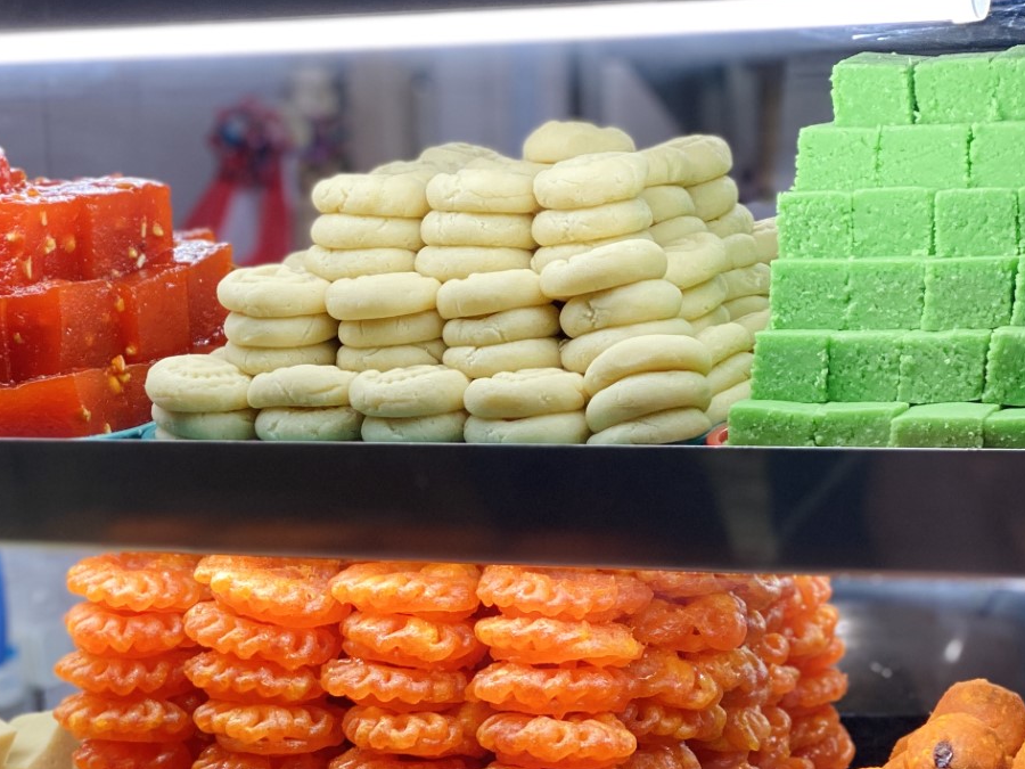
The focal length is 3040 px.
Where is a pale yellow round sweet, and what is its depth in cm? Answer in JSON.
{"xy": [604, 267], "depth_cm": 128.8}
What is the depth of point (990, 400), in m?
1.214
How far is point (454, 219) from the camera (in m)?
1.320
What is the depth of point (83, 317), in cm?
139.1
